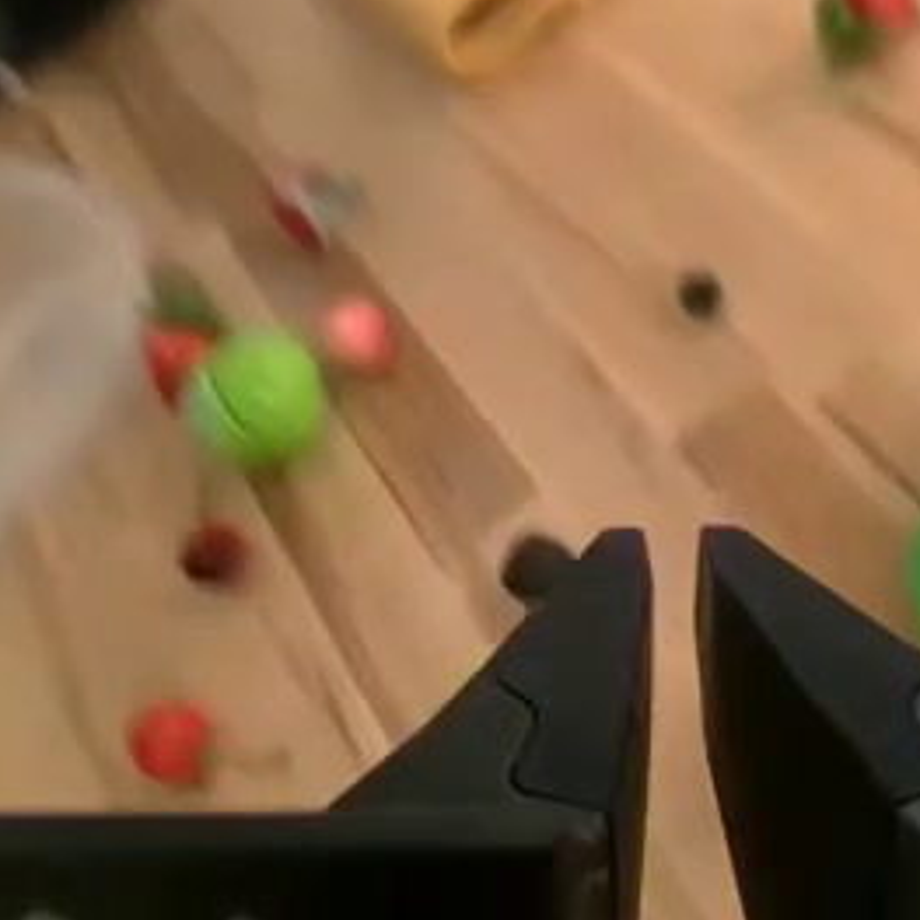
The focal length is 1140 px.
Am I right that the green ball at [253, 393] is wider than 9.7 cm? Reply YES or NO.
NO
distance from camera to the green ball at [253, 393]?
Approx. 41.1 cm
